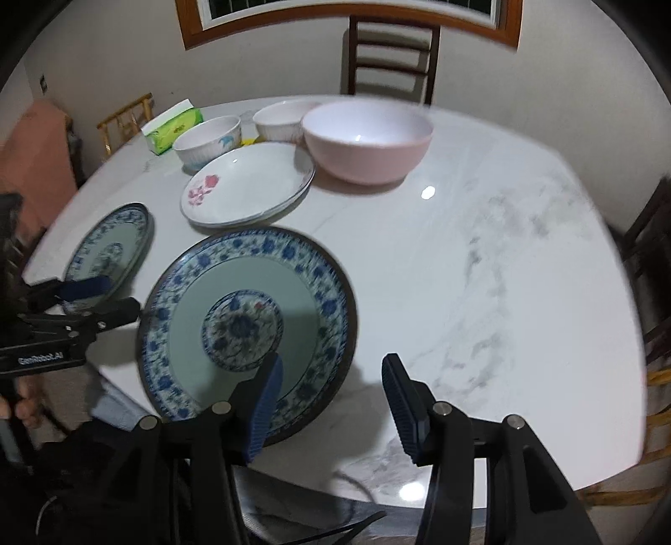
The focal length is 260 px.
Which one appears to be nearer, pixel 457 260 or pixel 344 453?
pixel 344 453

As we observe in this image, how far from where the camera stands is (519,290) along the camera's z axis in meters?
0.213

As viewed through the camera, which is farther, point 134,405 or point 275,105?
point 275,105

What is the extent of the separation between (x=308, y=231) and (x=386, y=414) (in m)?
0.189

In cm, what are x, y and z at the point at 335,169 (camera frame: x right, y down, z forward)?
(0.4, -12.7, 25.0)

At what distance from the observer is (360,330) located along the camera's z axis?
0.673ft

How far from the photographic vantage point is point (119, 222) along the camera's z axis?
294 mm

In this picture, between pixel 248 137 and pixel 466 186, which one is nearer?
pixel 466 186

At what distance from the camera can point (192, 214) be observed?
26.8cm

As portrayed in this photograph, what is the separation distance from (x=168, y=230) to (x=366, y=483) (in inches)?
13.79

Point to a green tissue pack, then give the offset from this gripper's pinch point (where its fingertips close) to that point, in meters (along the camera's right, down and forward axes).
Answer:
[172, 127], offset (-0.355, -0.398, 0.277)

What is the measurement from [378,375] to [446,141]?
41.1cm

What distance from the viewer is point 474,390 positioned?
0.171m

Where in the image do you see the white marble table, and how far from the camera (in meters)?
[482,273], 0.226 meters

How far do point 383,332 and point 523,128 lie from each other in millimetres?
1323

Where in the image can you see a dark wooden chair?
(392, 58)

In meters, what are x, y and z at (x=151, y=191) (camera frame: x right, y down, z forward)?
(-0.315, -0.172, 0.345)

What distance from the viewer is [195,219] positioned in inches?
10.48

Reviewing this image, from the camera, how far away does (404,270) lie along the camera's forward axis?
9.12 inches

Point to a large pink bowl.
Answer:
[367, 142]

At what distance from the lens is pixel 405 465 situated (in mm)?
148
